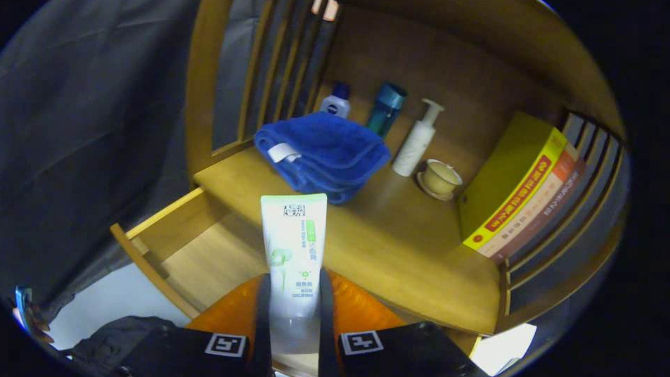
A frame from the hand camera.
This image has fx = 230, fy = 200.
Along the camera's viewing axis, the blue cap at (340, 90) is 0.51 meters out.
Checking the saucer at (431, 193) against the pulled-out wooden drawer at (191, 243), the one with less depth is the pulled-out wooden drawer.
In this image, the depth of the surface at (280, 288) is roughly 0.12 meters.
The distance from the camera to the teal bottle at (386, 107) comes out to 0.49 meters.
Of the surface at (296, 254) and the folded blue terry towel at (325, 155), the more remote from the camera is the folded blue terry towel at (325, 155).
